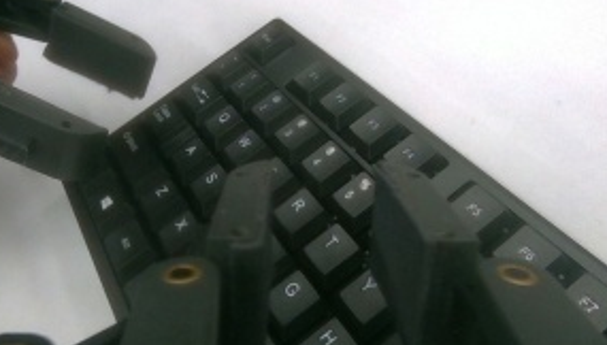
[request] The spot at [199, 209] is how far from the camera?
a. 36.2 cm
b. 17.3 cm
[reply] b
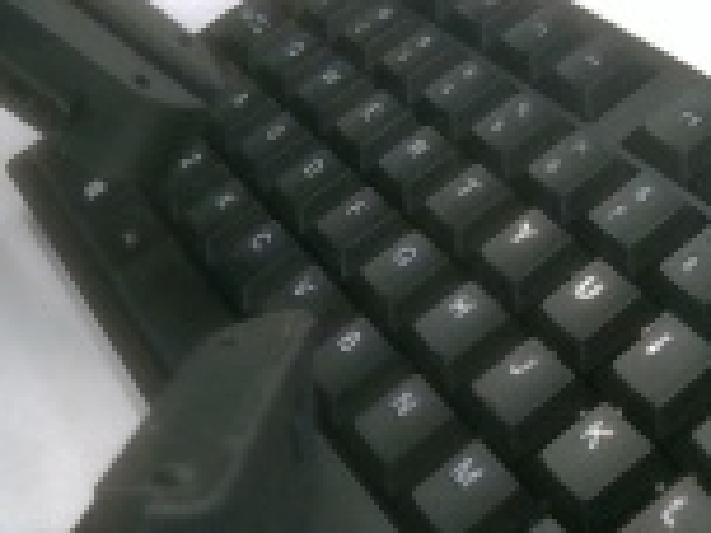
[request] The spot at [100, 30] is how far from the camera?
a. 35.0 cm
b. 19.5 cm
[reply] b
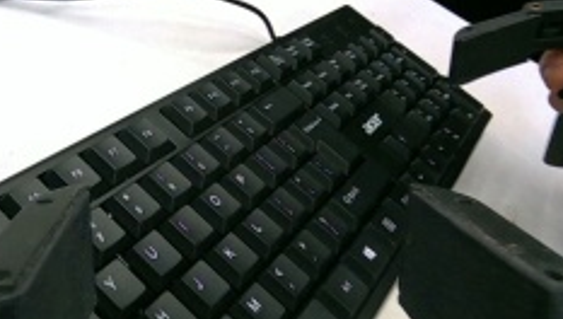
[request] The spot at [552, 187] is how far from the camera?
a. 17.5 cm
b. 172.4 cm
c. 80.4 cm
d. 37.5 cm
[reply] d
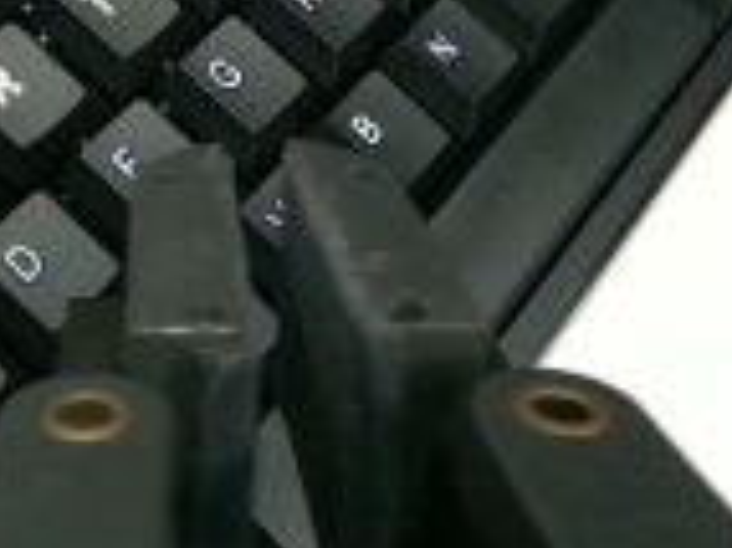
[request] The spot at [488, 294] is how far from the camera?
a. 15.1 cm
b. 3.7 cm
c. 7.5 cm
d. 1.8 cm
[reply] a
